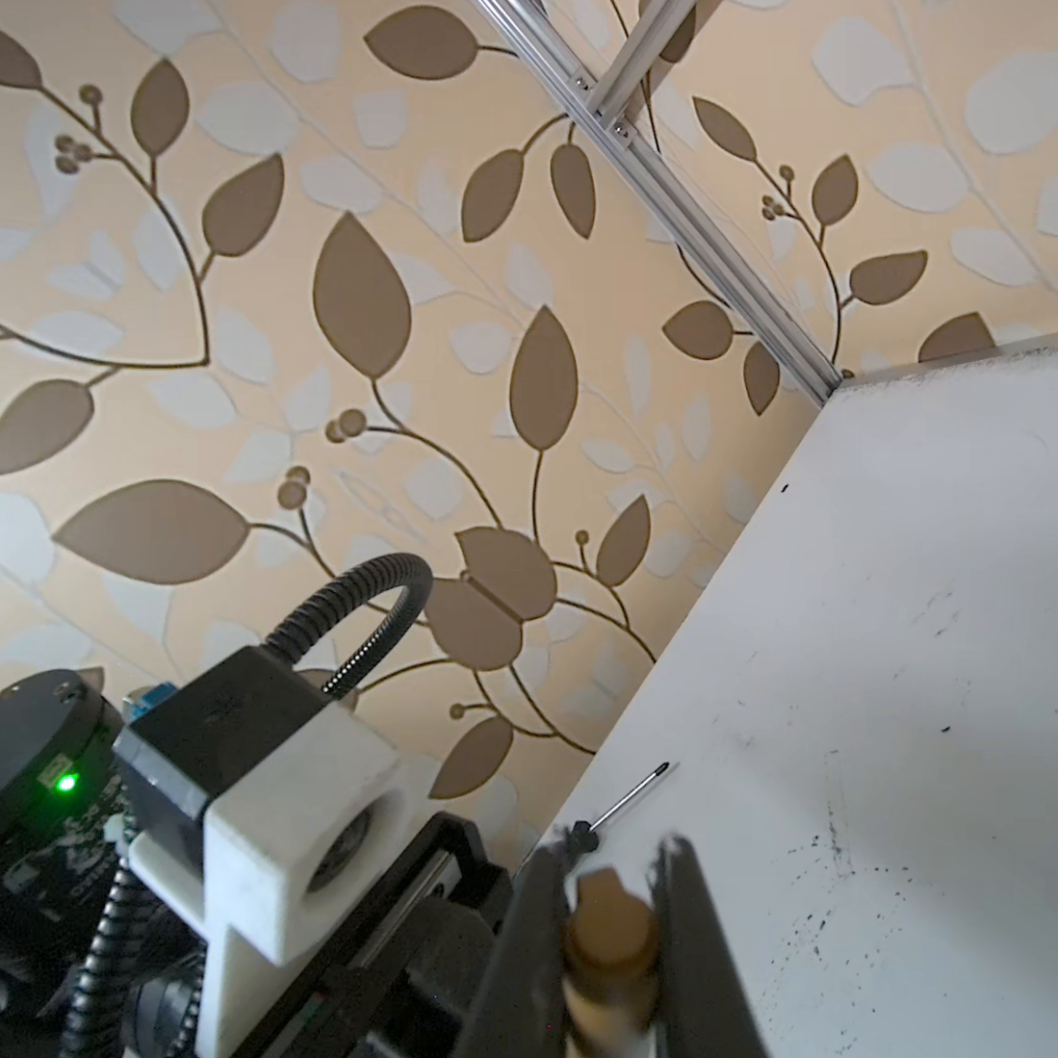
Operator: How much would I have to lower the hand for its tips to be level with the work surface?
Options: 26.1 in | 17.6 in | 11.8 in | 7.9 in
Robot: 11.8 in
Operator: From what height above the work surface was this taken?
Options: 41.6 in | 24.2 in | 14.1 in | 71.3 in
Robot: 14.1 in
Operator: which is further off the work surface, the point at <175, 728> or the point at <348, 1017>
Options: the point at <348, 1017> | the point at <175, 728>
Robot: the point at <175, 728>
